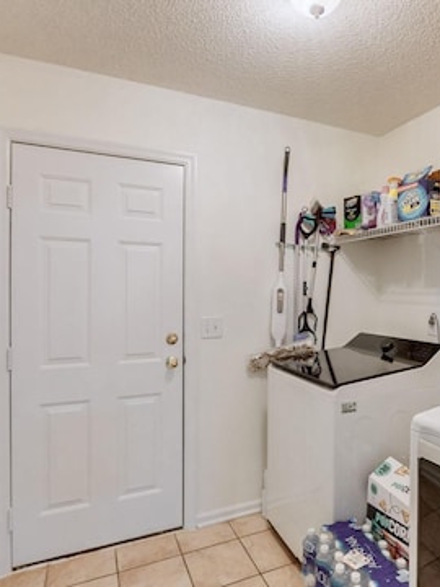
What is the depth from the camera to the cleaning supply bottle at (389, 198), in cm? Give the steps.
Edge pixels: (390, 176), (387, 225)
Actual size parallel to the image plane ≈ 25.0 cm
Size in pixels = √((390 - 387)² + (225 - 176)²) = 49 px
Focal length ≈ 410 px
Distance = focal length · actual size / size in pixels = 410 · 25.0 / 49 = 209.2 cm
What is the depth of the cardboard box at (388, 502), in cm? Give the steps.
Edge pixels: (392, 457), (392, 554)
Actual size parallel to the image plane ≈ 37.5 cm
Size in pixels = 554 - 457 = 97 px
Distance = focal length · actual size / size in pixels = 410 · 37.5 / 97 = 158.5 cm
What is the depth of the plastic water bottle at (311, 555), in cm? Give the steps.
Edge pixels: (311, 528), (308, 575)
Actual size parallel to the image plane ≈ 19.2 cm
Size in pixels = √((311 - 308)² + (575 - 528)²) = 47 px
Distance = focal length · actual size / size in pixels = 410 · 19.2 / 47 = 167.5 cm
